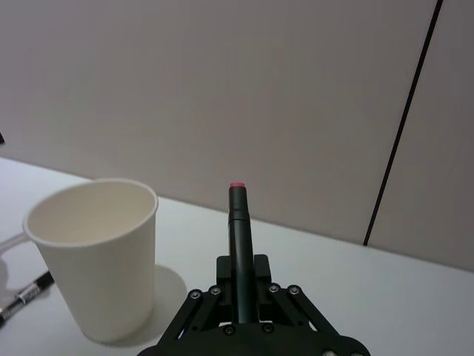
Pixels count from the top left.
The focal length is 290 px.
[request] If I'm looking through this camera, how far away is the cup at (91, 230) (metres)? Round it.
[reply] 0.26 metres
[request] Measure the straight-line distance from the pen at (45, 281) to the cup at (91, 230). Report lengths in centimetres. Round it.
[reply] 9 centimetres
